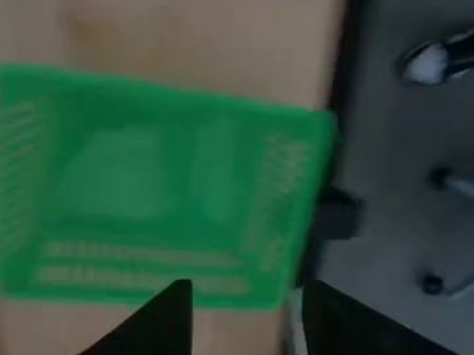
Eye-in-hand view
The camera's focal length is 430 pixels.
### Is the loose green basket near (x=159, y=182) left or right of the gripper, and by how much?
a) right: 1.7 in
b) left: 1.7 in
b

### Along the approach vector, what's the offset from the TCP to the loose green basket near (x=159, y=182)?
a) 9.6 in
b) 6.2 in
b

